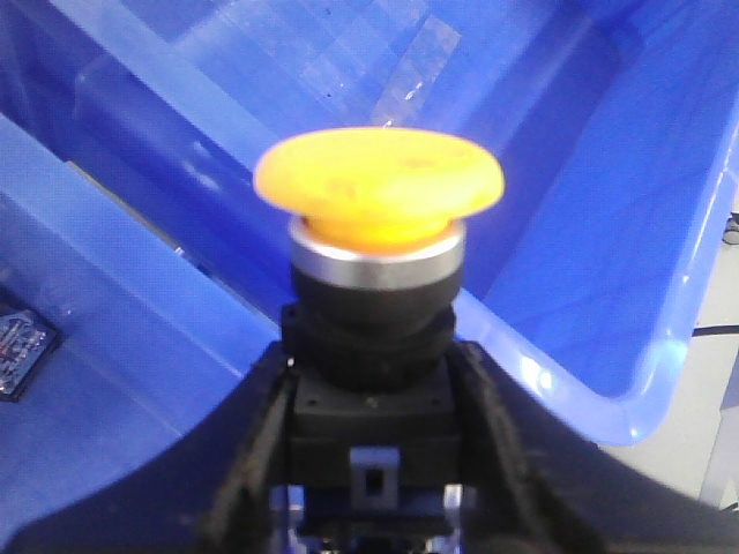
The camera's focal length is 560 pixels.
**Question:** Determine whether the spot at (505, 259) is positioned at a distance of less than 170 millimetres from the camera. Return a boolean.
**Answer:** false

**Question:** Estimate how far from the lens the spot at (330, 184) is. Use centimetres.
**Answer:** It's about 8.9 centimetres away.

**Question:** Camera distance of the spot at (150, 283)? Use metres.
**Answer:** Depth: 0.140 metres.

